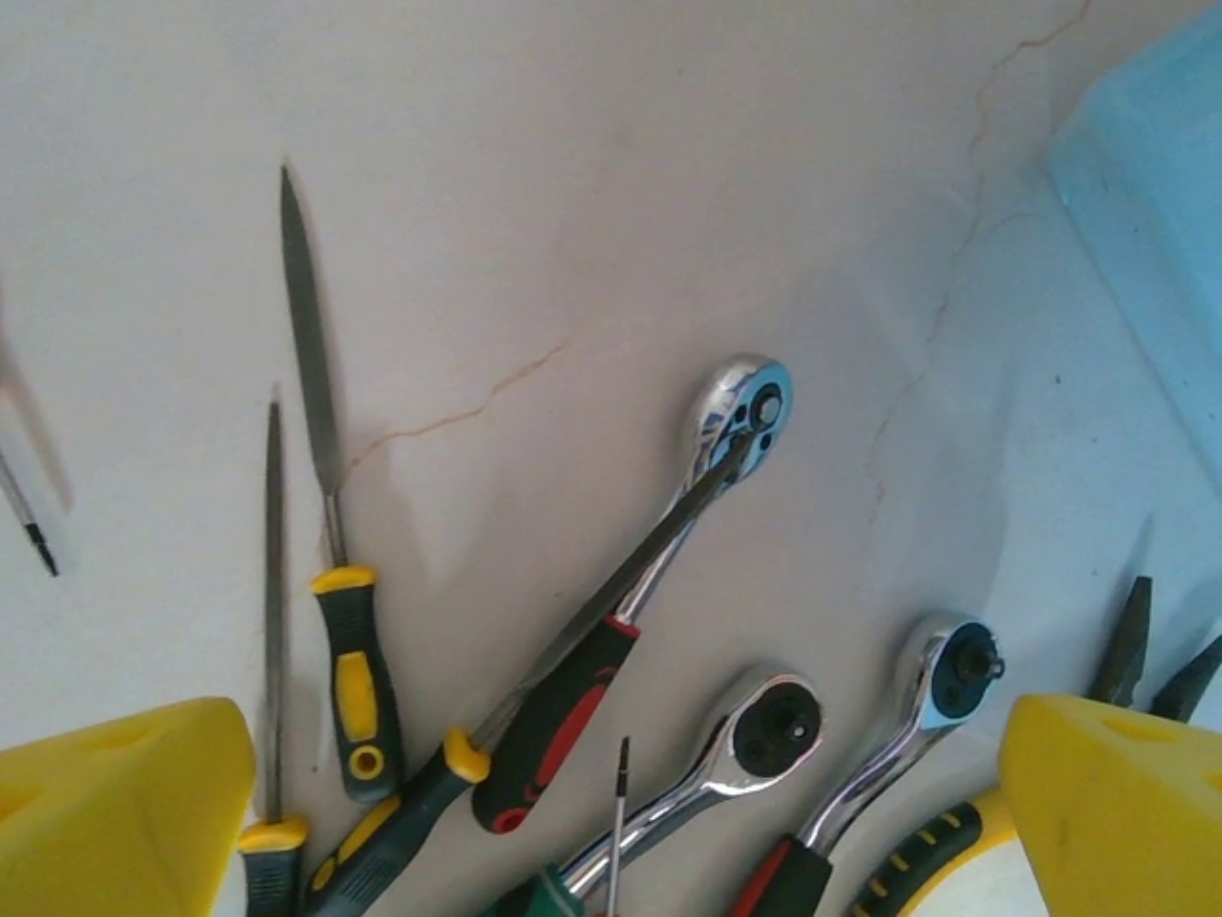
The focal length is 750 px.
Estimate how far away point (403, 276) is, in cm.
21.5
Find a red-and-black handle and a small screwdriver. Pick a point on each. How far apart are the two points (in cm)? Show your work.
Red-and-black handle: at (541, 736), depth ≈ 19.8 cm
Small screwdriver: at (270, 845), depth ≈ 19.2 cm
Offset in the image plane ≈ 7.4 cm
Depth offset = 19.8 - 19.2 = 0.6 cm
Straight-line distance = sqrt(offset in the image plane^2 + depth offset^2) = sqrt(7.4^2 + 0.6^2) = 7.4 cm
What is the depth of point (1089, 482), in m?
0.244
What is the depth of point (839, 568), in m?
0.230
